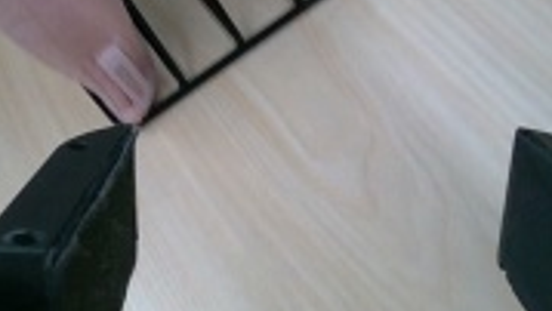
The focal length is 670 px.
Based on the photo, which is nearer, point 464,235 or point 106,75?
point 464,235

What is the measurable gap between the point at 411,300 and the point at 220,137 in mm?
100

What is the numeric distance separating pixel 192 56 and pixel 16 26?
88 mm

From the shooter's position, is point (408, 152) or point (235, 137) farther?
point (235, 137)

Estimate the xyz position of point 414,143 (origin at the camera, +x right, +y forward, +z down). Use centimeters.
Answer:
(5.2, 25.2, -0.5)

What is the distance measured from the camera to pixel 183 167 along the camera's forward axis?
27.5cm

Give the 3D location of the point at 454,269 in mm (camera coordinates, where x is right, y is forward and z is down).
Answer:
(60, 230, 38)

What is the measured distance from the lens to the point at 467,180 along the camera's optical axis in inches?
9.51

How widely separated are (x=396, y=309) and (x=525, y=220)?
14.1 cm

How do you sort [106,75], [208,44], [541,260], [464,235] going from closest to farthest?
[541,260], [464,235], [106,75], [208,44]

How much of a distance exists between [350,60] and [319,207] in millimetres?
64

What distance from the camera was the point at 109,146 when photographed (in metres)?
0.095

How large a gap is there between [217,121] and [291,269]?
0.235 feet

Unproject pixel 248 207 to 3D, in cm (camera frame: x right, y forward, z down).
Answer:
(-1.1, 26.0, 2.0)

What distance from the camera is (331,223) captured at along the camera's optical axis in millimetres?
248

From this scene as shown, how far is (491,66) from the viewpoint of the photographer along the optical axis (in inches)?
10.11

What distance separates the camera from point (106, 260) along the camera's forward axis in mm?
85

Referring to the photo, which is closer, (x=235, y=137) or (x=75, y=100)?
(x=235, y=137)

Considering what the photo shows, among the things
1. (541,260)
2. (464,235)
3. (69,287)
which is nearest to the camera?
(69,287)

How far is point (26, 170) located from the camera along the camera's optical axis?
29.5cm

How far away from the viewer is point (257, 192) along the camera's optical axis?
261 millimetres

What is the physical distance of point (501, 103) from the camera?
0.250 m

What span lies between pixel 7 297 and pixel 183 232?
194 mm
